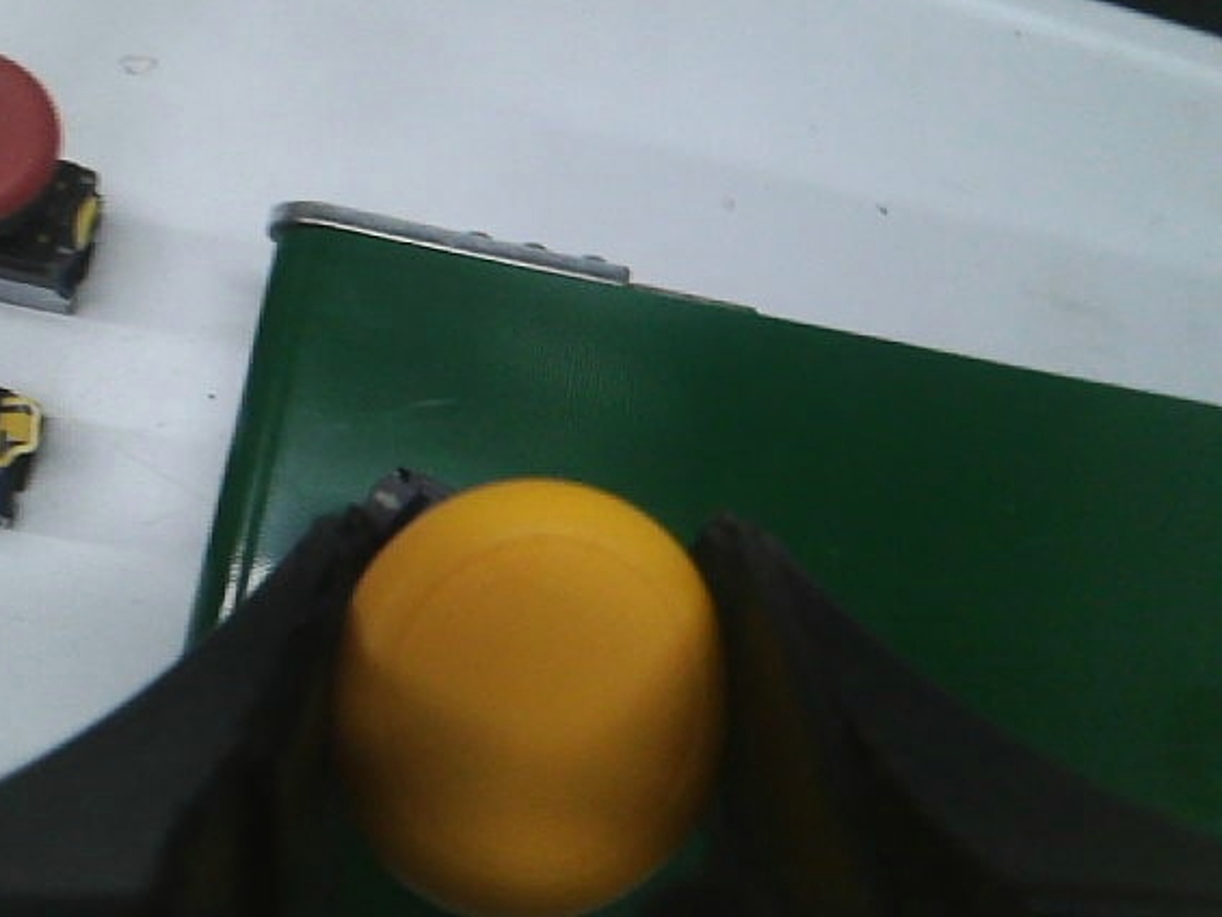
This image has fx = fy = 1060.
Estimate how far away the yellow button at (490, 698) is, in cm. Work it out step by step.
Real size ≈ 3.8 cm
Opposite edges: (336, 698), (721, 698)
Size in the image = 721 - 336 = 385 px
Distance = focal length * real size / size in the image = 1060 * 3.8 / 385 = 10.5 cm
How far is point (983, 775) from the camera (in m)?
0.07
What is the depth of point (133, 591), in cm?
26.8
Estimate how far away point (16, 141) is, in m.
0.21
